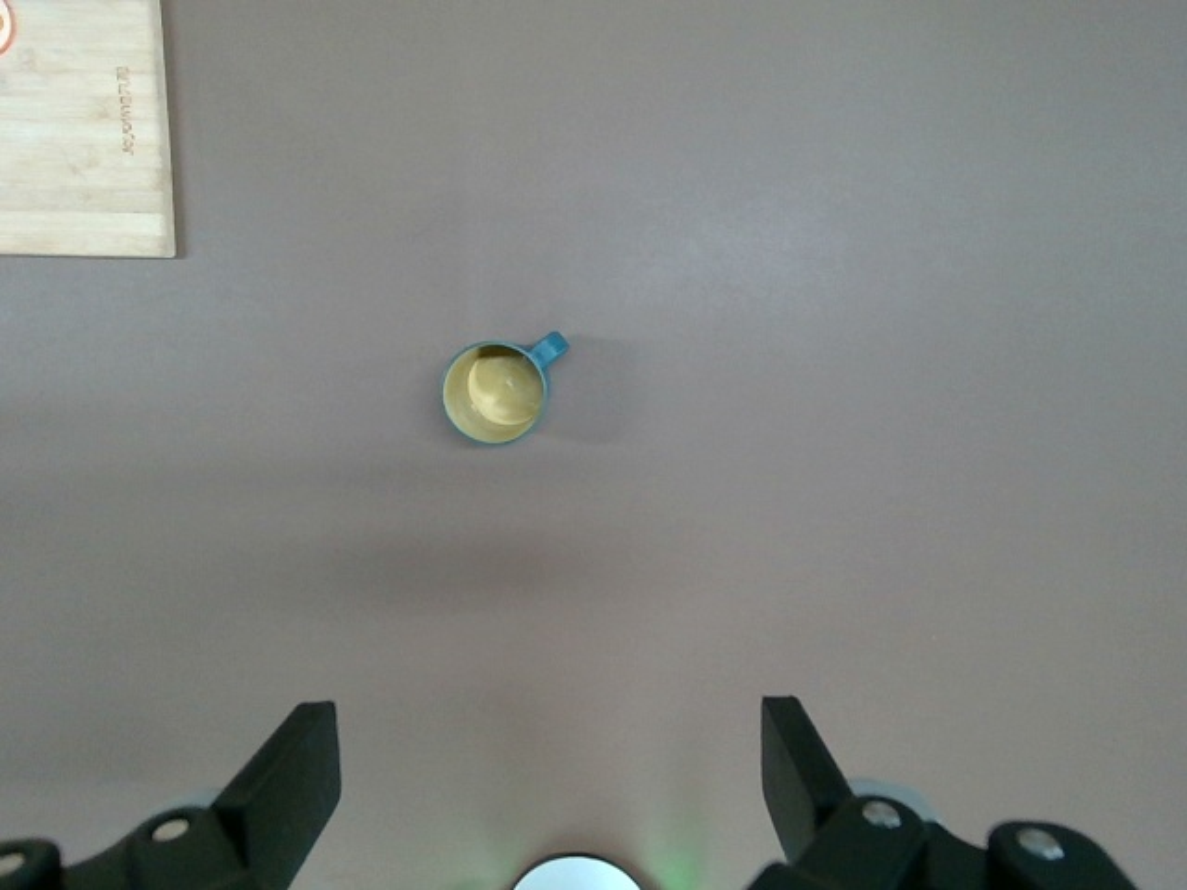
Compared to the small handle, is the board at <84, 106> more to the left or to the right in this photo?
[1] right [2] left
Answer: [2] left
Measured from the board at <84, 106>, is the cup up or down in the camera frame?
[1] down [2] up
Answer: [1] down
Look at the board at <84, 106>: is the cup to its left or its right in the photo?
[1] left [2] right
Answer: [2] right
